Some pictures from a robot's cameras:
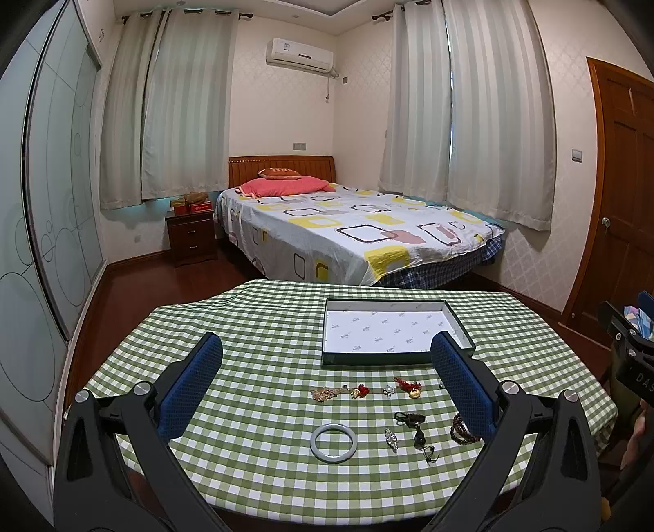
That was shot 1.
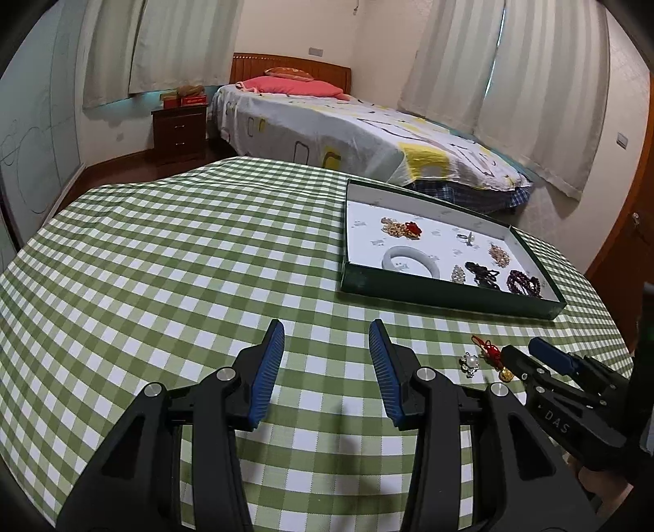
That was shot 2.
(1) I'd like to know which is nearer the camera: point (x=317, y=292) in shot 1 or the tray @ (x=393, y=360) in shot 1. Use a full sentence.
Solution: Depth-wise, of point (x=317, y=292) in shot 1 and the tray @ (x=393, y=360) in shot 1, the nearer is the tray @ (x=393, y=360) in shot 1.
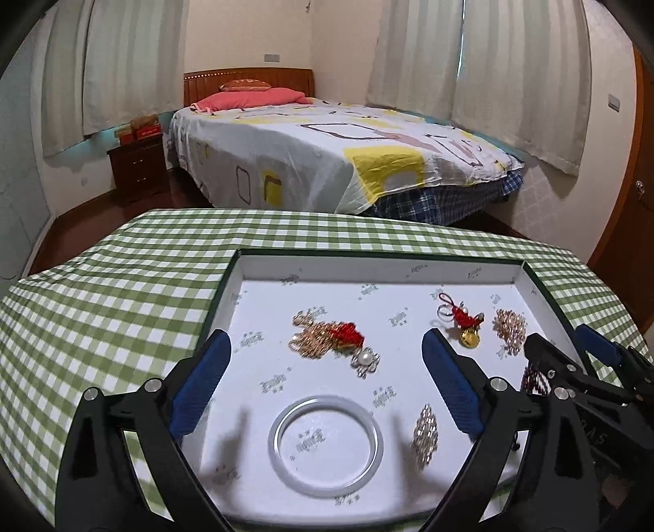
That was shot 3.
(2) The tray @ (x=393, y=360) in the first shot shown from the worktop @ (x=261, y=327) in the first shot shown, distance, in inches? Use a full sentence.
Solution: The vector from the tray @ (x=393, y=360) in the first shot shown to the worktop @ (x=261, y=327) in the first shot shown has a length of 12.2 inches.
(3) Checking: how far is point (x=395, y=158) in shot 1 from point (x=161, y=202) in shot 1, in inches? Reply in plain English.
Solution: Straight-line distance, point (x=395, y=158) in shot 1 to point (x=161, y=202) in shot 1: 91.8 inches.
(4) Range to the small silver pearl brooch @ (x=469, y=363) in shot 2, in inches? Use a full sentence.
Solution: The estimated depth of the small silver pearl brooch @ (x=469, y=363) in shot 2 from the camera is 7.3 inches.
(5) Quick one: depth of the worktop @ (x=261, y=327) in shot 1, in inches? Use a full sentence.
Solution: The camera sees the worktop @ (x=261, y=327) in shot 1 at a depth of 22.8 inches.
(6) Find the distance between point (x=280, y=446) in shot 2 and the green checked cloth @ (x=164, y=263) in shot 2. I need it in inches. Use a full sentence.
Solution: The Euclidean distance from point (x=280, y=446) in shot 2 to the green checked cloth @ (x=164, y=263) in shot 2 measures 8.1 inches.
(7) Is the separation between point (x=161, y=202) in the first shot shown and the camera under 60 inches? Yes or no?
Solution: No.
